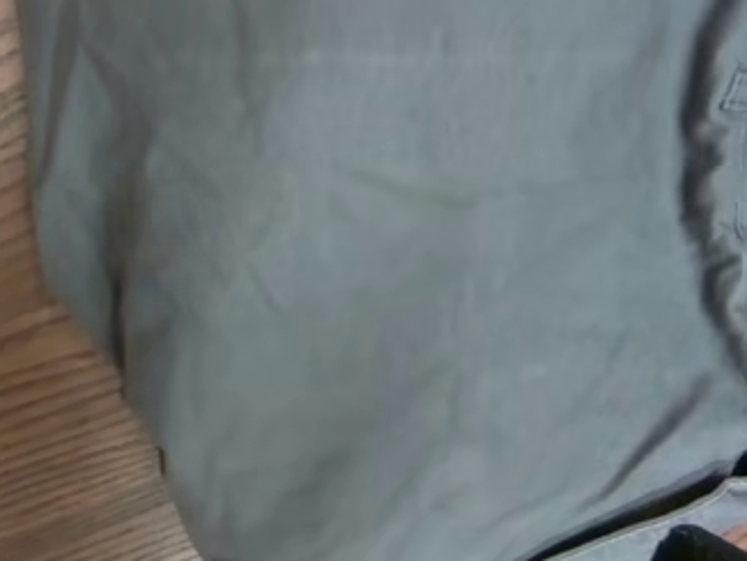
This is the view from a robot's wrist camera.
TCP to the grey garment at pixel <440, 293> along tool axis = 0.130 metres
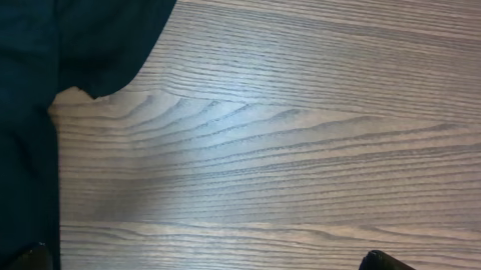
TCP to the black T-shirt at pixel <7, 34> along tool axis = 0.198 metres
